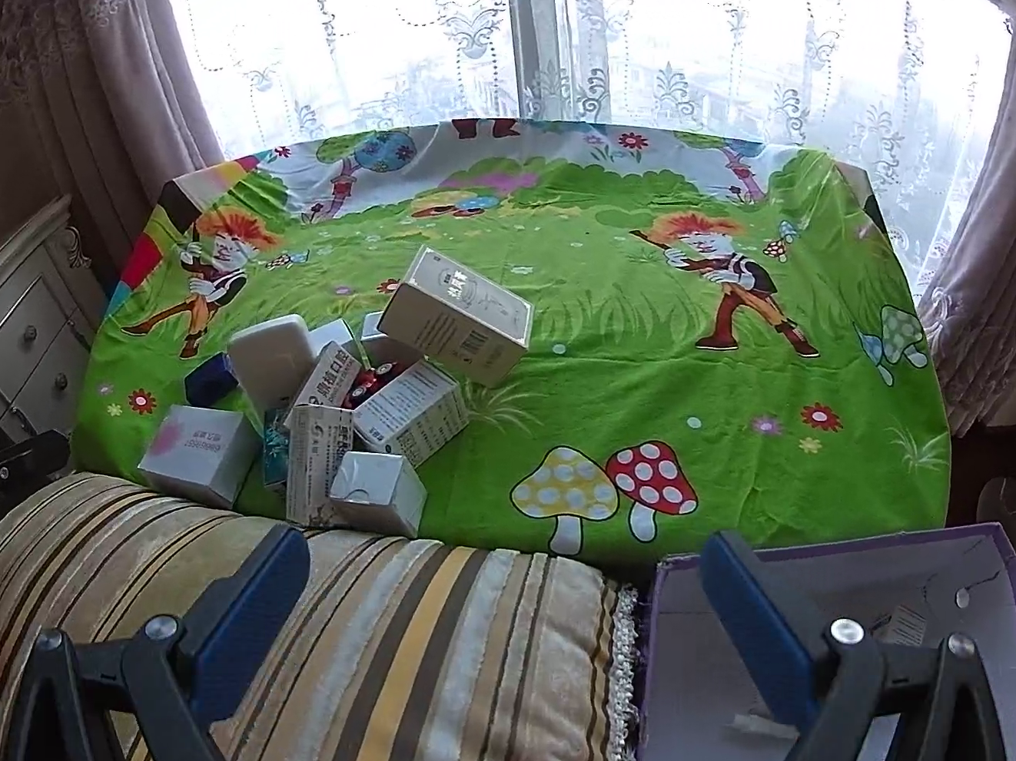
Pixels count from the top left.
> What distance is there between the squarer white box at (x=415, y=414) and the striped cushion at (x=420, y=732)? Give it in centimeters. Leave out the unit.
18.9
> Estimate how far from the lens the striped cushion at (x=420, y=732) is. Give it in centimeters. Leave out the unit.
13.0
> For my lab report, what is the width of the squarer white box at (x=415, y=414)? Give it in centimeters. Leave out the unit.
6.9
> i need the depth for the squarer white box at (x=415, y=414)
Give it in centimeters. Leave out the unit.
28.7
